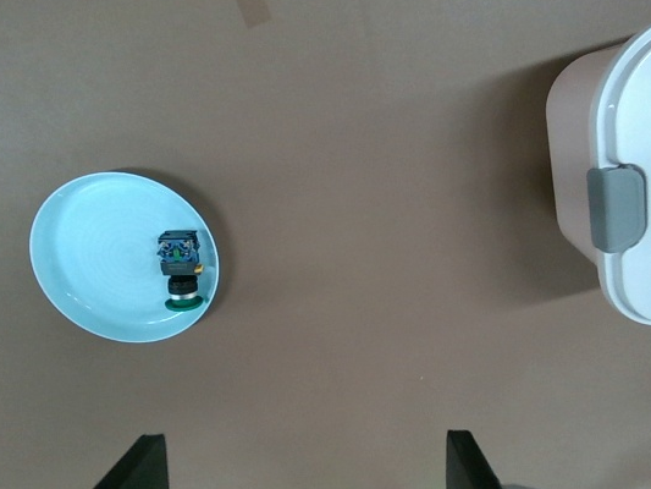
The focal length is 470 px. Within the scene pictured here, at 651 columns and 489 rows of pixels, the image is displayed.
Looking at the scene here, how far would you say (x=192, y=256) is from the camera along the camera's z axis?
46.9 centimetres

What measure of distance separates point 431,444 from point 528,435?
0.415 ft

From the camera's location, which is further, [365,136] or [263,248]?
[263,248]

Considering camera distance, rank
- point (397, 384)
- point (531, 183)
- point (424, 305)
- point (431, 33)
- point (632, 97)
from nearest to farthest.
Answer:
point (632, 97) < point (431, 33) < point (531, 183) < point (424, 305) < point (397, 384)

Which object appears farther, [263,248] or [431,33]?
[263,248]

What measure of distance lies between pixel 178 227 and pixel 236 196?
0.223 ft

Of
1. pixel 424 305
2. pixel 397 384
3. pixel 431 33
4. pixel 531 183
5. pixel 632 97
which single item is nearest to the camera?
pixel 632 97

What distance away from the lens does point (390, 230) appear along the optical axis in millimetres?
495

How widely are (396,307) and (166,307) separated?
0.807ft

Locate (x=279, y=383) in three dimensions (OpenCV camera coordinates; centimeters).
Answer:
(-5.5, 16.4, 55.5)

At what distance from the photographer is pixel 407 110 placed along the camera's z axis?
456 millimetres

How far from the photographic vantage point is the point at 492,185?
48.2 centimetres

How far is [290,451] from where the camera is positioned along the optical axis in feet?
1.936

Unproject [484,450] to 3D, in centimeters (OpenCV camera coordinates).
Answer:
(20.7, 26.9, 60.0)

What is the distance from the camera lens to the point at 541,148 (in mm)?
470

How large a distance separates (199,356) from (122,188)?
0.202m

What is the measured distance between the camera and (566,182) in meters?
0.412

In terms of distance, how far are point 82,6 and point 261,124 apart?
0.588ft

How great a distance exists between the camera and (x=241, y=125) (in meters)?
0.456

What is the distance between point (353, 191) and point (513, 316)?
9.35 inches

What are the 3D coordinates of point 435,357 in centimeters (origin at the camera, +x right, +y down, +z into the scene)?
(13.0, 13.3, 55.0)

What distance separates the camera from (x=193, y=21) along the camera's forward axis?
0.426 metres

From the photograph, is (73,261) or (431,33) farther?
(73,261)
